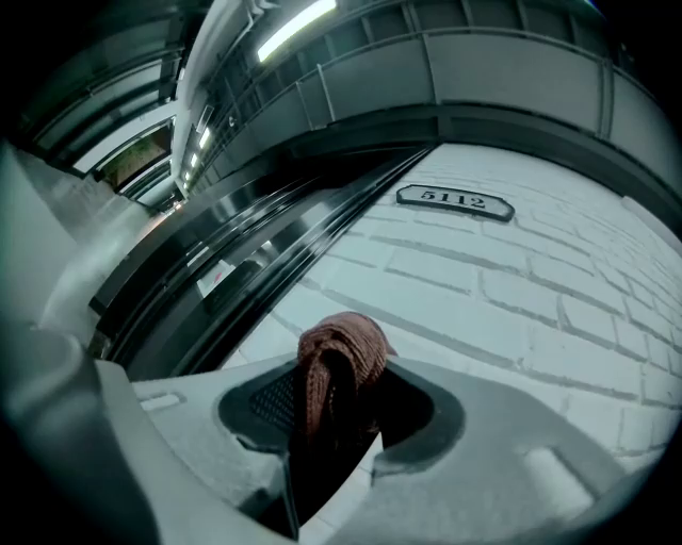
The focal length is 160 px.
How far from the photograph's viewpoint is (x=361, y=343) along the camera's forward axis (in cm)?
7.8

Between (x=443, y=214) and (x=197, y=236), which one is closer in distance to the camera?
(x=443, y=214)

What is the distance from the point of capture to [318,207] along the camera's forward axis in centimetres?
33.4

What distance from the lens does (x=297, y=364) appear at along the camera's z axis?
0.082 metres

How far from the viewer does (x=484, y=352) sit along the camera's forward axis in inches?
4.53

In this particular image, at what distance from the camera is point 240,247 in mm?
875

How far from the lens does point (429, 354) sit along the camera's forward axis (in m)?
0.132

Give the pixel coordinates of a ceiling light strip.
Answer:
(288, 26)

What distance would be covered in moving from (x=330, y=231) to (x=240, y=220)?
106.1cm

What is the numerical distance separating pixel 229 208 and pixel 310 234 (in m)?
1.987

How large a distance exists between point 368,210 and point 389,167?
0.265m

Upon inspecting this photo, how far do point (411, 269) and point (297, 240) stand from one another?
179 mm

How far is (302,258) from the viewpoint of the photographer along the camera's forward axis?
0.820 feet

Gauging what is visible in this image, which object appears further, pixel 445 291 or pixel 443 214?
pixel 443 214

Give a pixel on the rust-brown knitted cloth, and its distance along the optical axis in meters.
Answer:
(343, 351), 0.072 meters

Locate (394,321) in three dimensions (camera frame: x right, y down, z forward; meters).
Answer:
(0.057, 0.054, 0.166)

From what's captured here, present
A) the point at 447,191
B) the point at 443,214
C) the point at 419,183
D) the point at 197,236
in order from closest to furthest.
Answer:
the point at 443,214 → the point at 447,191 → the point at 419,183 → the point at 197,236

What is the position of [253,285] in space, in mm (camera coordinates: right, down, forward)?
(-123, 19, 205)

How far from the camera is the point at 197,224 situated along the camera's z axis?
54.13 inches
